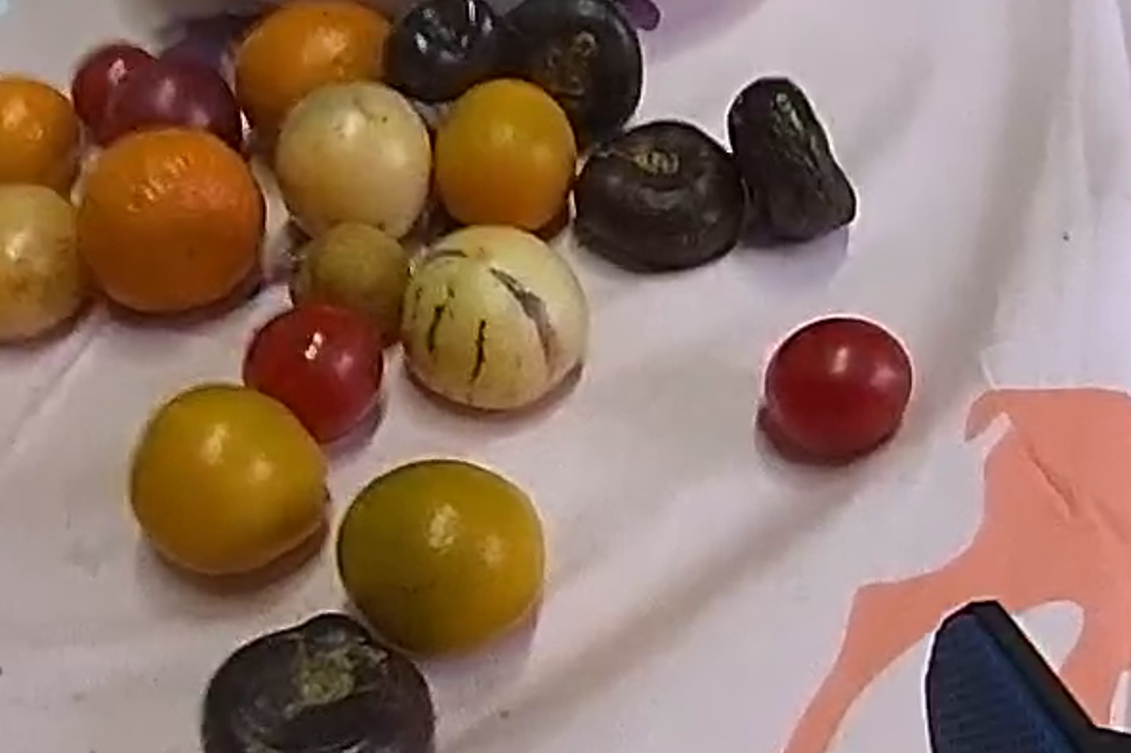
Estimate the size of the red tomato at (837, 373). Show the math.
Real size ≈ 3.0 cm
Edge pixels: (837, 317), (837, 460)
Size in pixels = 460 - 317 = 143 px
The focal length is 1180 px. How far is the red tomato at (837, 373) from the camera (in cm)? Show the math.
Distance = focal length · real size / size in pixels = 1180 · 3.0 / 143 = 24.8 cm
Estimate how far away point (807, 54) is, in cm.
34.7
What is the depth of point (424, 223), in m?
0.301
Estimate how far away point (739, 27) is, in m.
0.359
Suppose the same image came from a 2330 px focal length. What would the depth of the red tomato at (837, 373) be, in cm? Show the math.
Distance = focal length · real size / size in pixels = 2330 · 3.0 / 143 = 48.9 cm
